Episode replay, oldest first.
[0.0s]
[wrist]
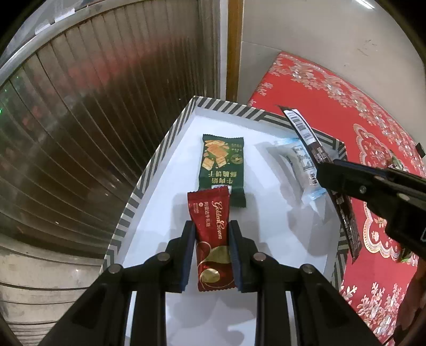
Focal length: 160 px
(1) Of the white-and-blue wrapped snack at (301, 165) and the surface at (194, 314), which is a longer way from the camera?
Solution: The white-and-blue wrapped snack at (301, 165).
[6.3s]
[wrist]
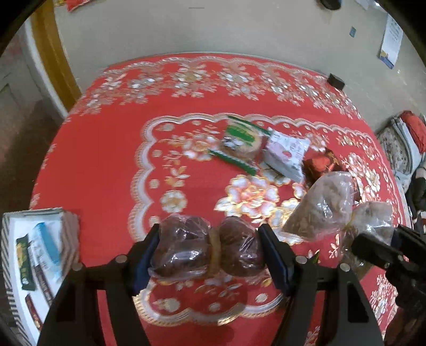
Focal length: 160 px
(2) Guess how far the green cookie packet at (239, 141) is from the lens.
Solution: ~7.5 inches.
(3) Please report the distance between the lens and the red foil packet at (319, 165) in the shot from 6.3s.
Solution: ~7.4 inches.
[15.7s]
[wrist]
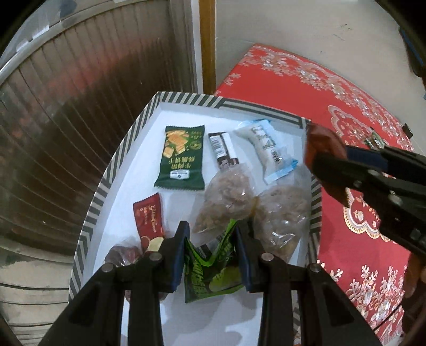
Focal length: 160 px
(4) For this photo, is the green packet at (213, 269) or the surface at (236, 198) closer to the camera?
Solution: The green packet at (213, 269).
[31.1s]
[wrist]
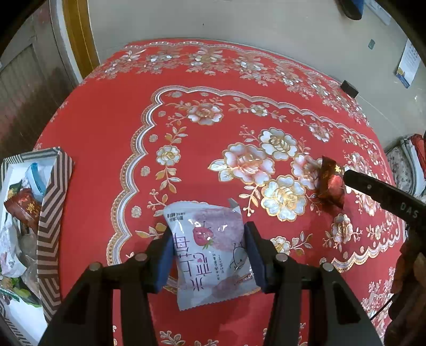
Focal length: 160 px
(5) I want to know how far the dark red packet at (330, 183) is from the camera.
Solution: ~6.3 inches.
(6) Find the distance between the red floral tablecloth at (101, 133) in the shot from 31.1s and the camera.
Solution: ~7.1 inches.
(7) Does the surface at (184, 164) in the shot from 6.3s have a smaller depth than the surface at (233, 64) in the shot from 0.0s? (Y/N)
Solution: Y.
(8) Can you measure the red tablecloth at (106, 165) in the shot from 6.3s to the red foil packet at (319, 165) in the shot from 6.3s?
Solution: ~11.5 inches.
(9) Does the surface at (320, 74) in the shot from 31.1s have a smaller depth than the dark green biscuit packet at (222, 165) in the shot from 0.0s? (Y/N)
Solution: N.
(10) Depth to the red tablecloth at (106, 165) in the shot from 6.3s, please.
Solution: ~7.6 inches.
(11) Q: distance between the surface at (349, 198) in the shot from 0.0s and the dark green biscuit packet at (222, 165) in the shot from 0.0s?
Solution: ~5.2 inches.
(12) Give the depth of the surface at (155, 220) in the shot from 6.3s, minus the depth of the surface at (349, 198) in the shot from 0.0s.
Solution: 3.0 inches.
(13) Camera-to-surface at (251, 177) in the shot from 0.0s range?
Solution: ~7.2 inches.
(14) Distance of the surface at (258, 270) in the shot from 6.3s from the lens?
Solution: ~3.4 inches.
